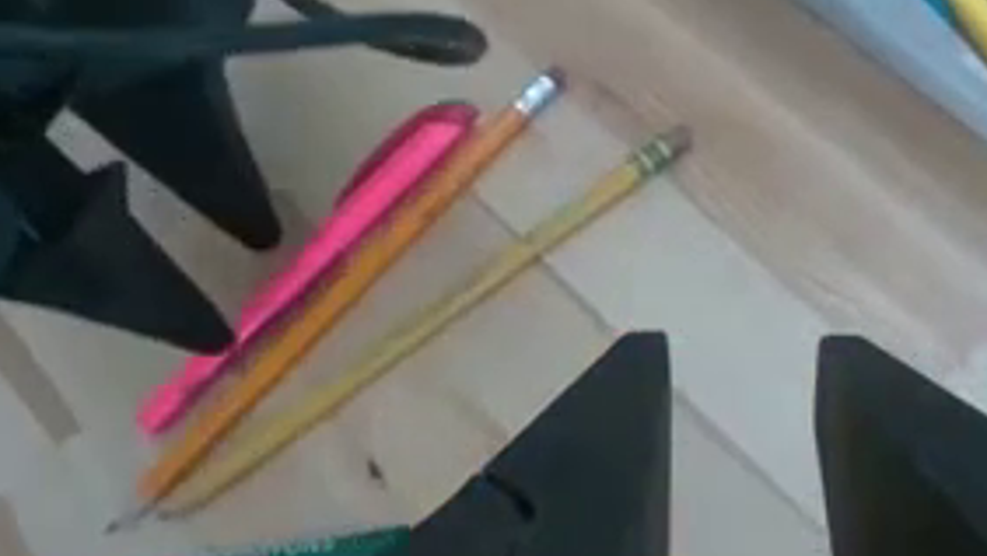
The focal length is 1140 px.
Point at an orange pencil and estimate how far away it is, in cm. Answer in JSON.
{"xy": [372, 260], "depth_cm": 35.3}
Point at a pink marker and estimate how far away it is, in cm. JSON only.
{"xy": [428, 138], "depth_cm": 36.6}
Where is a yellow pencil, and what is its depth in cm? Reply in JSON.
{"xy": [250, 452], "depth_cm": 33.0}
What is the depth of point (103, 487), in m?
0.33
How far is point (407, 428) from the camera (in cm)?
32.8
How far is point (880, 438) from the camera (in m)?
0.08
